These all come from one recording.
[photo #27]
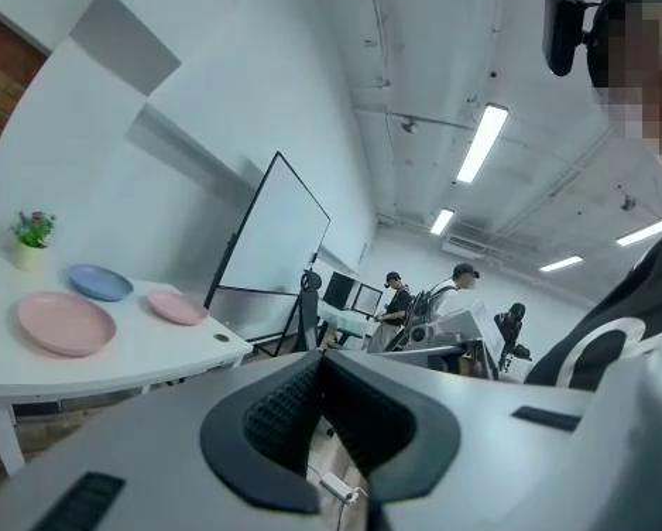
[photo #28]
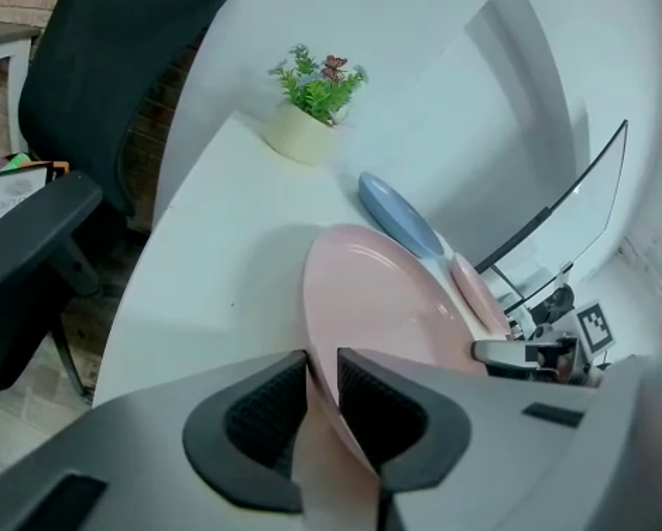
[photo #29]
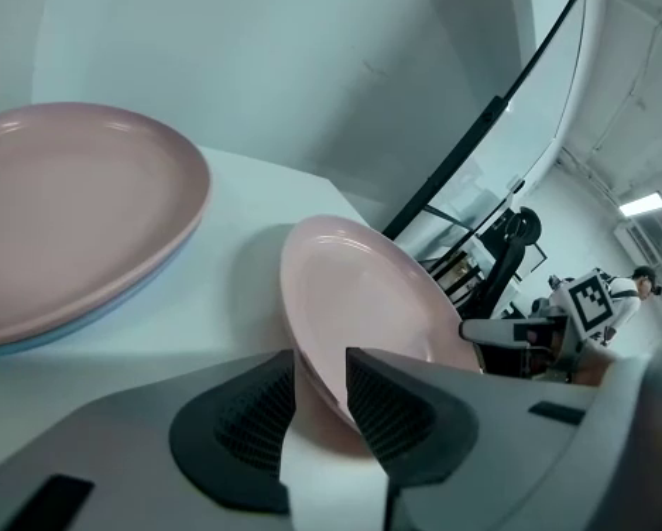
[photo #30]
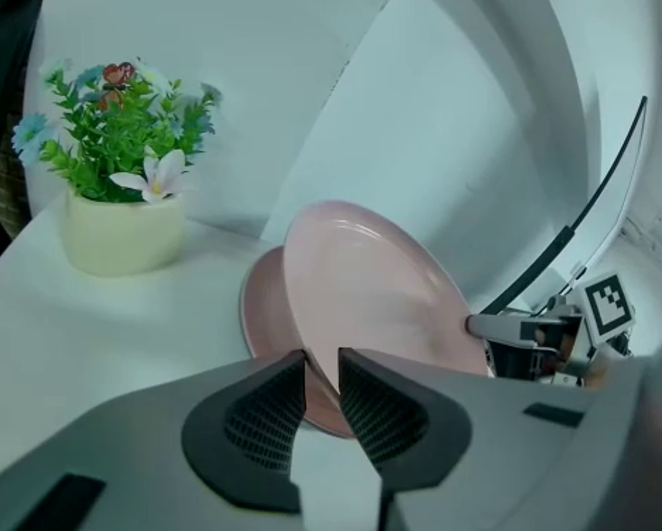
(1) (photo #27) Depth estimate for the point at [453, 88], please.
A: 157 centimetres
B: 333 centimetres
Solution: A: 157 centimetres
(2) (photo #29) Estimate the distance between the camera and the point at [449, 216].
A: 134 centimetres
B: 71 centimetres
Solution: B: 71 centimetres
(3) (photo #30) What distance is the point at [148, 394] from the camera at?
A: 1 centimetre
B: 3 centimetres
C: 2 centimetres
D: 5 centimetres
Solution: D: 5 centimetres
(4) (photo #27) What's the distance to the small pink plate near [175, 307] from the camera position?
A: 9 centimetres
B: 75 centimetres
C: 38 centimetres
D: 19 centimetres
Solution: B: 75 centimetres
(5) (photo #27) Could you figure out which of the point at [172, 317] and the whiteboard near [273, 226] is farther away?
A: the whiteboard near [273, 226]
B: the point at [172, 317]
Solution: A: the whiteboard near [273, 226]
